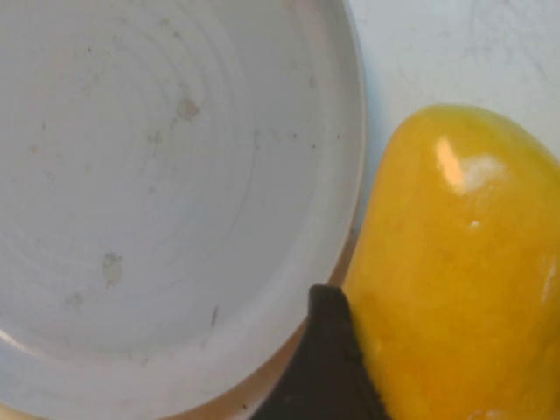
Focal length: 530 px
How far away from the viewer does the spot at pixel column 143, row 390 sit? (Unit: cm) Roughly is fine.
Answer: About 17 cm
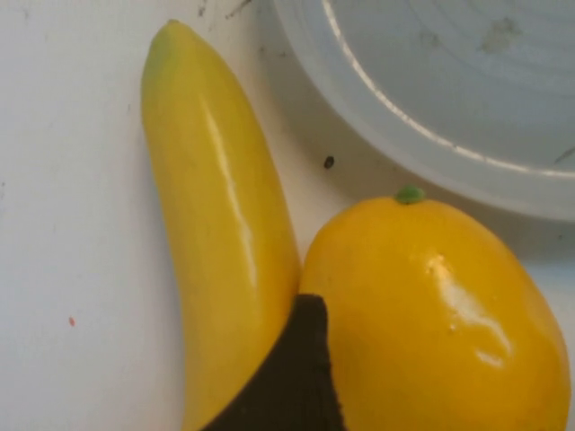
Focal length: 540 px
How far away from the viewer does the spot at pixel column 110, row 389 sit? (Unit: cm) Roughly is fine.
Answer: About 21 cm
